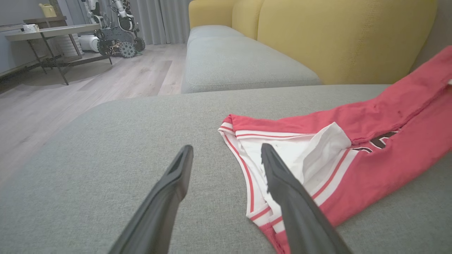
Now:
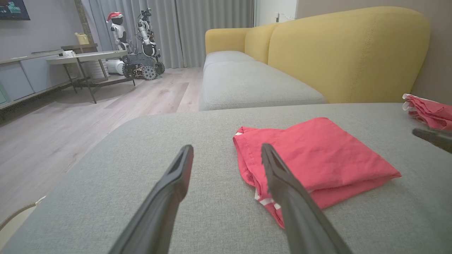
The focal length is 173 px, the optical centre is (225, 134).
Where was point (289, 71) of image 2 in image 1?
[280, 48]
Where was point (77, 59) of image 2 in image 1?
[42, 34]
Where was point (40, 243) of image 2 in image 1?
out of view
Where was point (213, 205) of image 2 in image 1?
[190, 228]
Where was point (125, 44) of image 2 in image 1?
[98, 17]
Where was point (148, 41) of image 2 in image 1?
[124, 13]
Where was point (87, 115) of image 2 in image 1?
[58, 99]
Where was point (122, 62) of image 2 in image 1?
[96, 38]
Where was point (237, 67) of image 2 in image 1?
[224, 43]
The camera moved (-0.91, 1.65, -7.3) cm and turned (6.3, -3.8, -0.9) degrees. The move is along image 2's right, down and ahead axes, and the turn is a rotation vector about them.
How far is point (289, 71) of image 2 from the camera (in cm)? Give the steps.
In image 1: (280, 48)
Lens distortion: small
Without the rotation = (280, 48) rotated by (-6.3, 3.8, 0.9) degrees = (291, 70)
Shift in x = 291 - 289 = 2 px, too small to triangulate
Depth ≈ 119.0 cm
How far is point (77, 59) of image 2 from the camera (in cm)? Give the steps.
In image 1: (42, 34)
Lens distortion: too large to triangulate
Depth ≈ 154.9 cm
